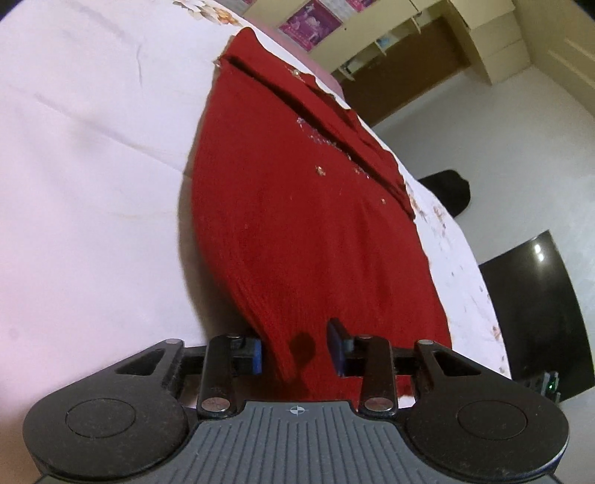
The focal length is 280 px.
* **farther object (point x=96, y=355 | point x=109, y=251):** point x=109, y=251
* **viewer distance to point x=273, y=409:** 0.062 m
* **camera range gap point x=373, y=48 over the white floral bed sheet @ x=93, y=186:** 2.330 m
